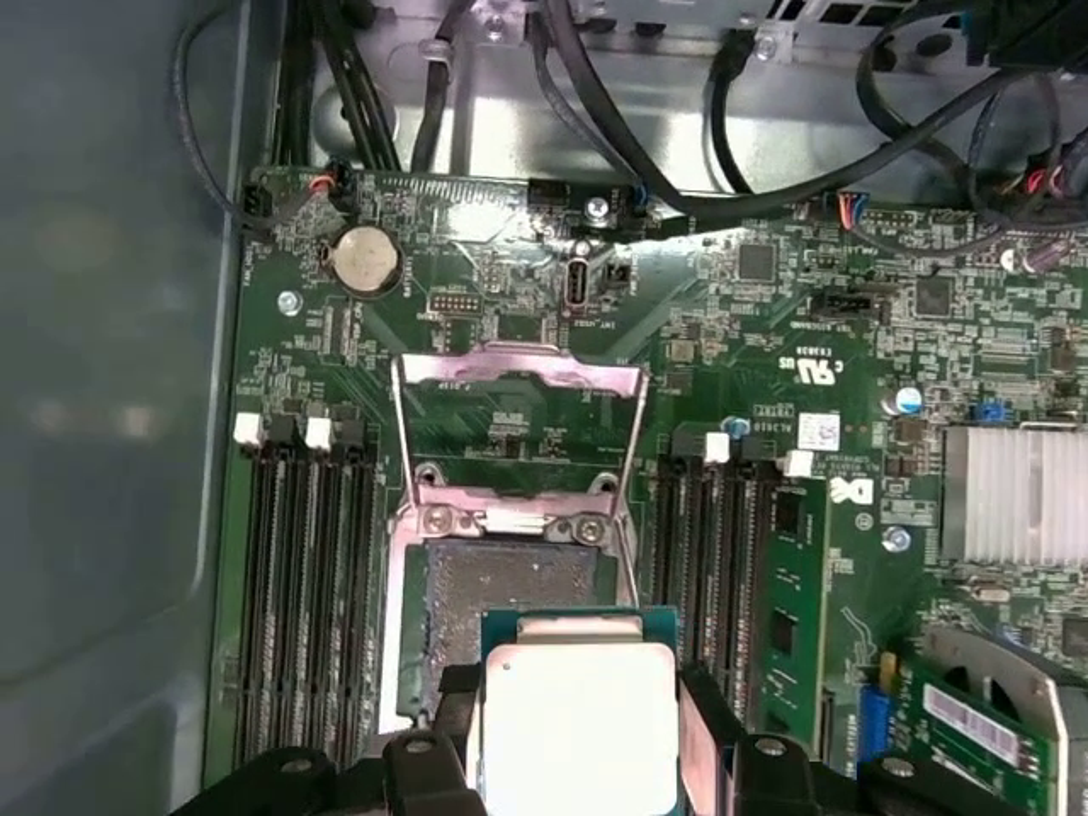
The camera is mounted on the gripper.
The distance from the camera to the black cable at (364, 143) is 22.3 cm.
